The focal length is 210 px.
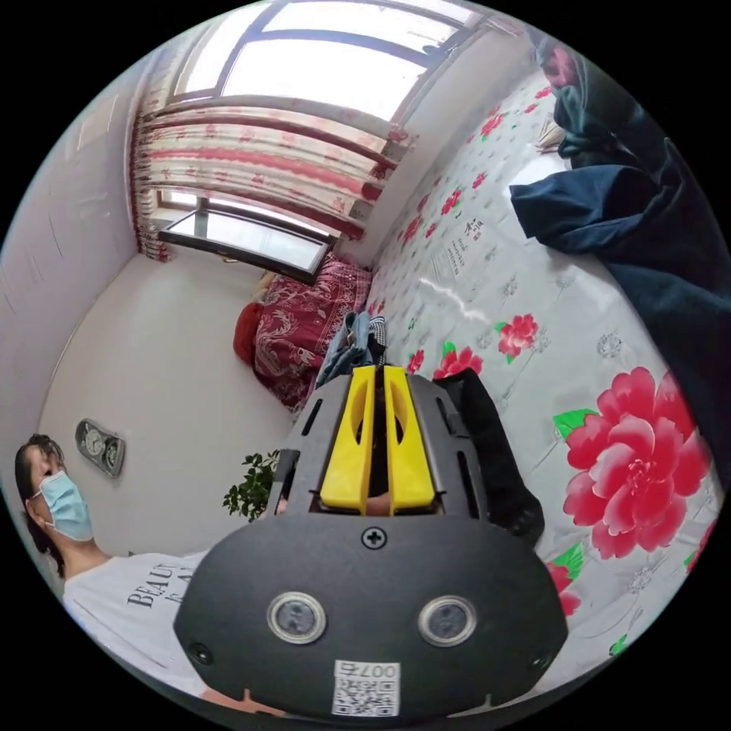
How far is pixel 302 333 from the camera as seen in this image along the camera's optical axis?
50.74 inches

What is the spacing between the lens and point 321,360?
123.8 cm

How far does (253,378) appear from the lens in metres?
1.62

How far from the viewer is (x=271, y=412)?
5.115 ft

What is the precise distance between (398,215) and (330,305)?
0.88 metres

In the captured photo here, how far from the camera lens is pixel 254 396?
156.0 centimetres

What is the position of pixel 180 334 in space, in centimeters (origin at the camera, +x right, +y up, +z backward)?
(-170.9, 34.3, -152.7)

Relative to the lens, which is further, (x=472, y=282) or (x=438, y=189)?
(x=438, y=189)

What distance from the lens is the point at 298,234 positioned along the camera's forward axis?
175.6 cm

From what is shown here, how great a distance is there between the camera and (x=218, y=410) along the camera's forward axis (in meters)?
1.41

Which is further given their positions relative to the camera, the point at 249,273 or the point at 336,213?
the point at 249,273

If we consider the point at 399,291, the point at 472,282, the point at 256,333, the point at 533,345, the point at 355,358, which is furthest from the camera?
the point at 256,333

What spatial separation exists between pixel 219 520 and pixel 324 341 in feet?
4.69

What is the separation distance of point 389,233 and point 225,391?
1803mm

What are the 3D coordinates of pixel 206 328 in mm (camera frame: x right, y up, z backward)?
(-1488, 404, -1660)

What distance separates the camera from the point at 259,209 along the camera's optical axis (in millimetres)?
1527

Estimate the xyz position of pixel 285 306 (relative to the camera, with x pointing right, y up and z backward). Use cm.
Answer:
(-54.6, 44.7, -137.0)

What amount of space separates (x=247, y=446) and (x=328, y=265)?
155.3 centimetres

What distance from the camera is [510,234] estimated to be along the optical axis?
0.39 m

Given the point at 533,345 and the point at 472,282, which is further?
the point at 472,282

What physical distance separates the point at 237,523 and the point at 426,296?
67.18 inches

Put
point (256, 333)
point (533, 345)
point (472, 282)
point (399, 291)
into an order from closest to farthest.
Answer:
point (533, 345) < point (472, 282) < point (399, 291) < point (256, 333)

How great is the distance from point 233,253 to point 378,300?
4.045 feet
